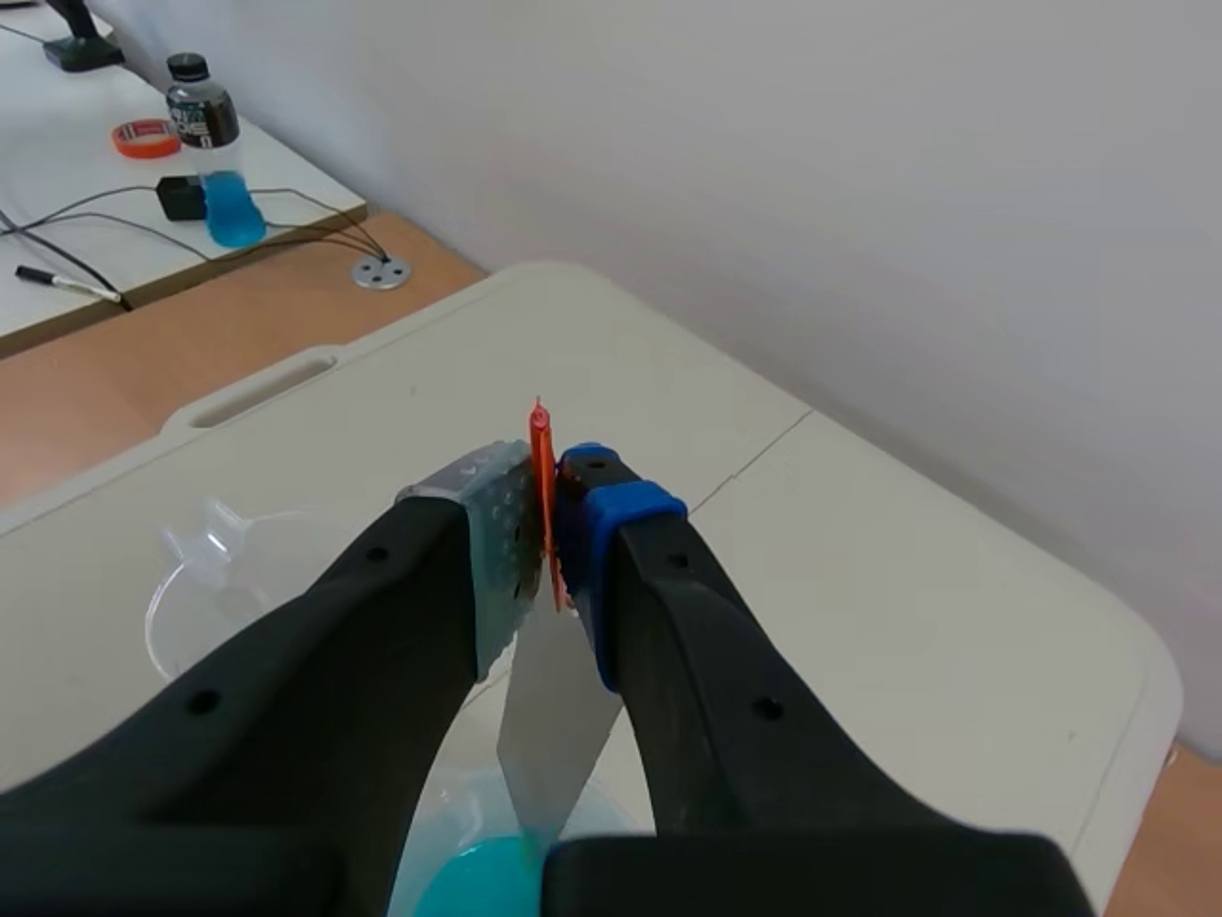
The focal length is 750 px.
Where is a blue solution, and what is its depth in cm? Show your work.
Location: (235, 220)
Opposite edges: (206, 219), (252, 200)
Size in pixels = √((252 - 206)² + (219 - 200)²) = 50 px
Real size ≈ 6.2 cm
Depth = focal length × real size / size in pixels = 750 × 6.2 / 50 = 93.0 cm
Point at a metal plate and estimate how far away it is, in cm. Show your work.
Location: (371, 272)
Opposite edges: (352, 273), (411, 273)
Size in pixels = 411 - 352 = 59 px
Real size ≈ 7.4 cm
Depth = focal length × real size / size in pixels = 750 × 7.4 / 59 = 94.1 cm
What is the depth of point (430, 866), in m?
0.281
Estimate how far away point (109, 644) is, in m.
0.371
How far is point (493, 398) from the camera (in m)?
0.519
